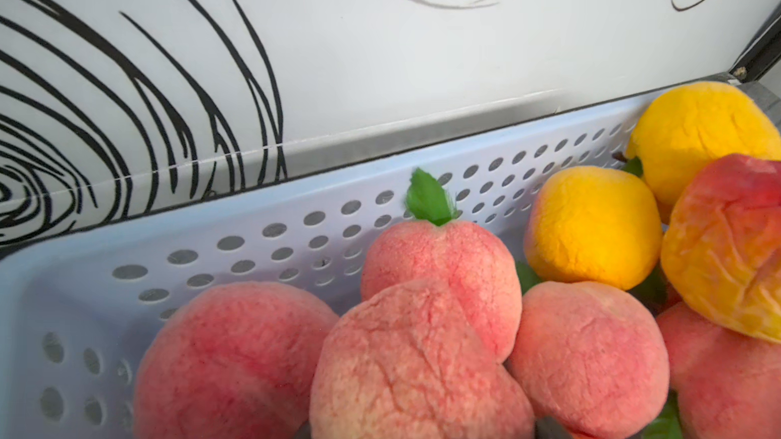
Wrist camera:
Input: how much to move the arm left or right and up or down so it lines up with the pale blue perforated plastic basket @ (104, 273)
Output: left by 9.7cm / up by 3.3cm
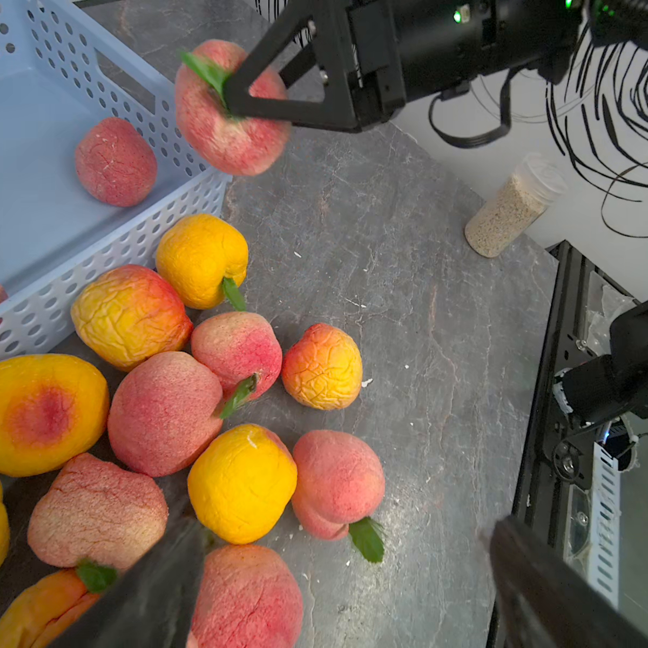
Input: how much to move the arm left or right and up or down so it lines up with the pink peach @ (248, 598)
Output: left by 5.1cm / down by 11.6cm
